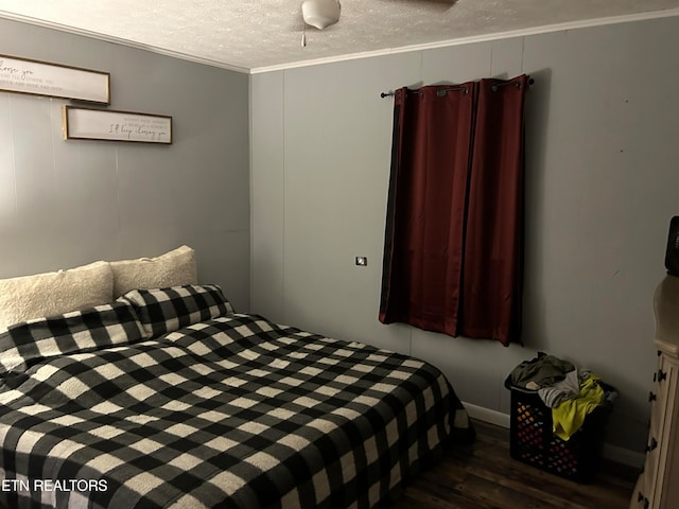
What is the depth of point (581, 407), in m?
2.592
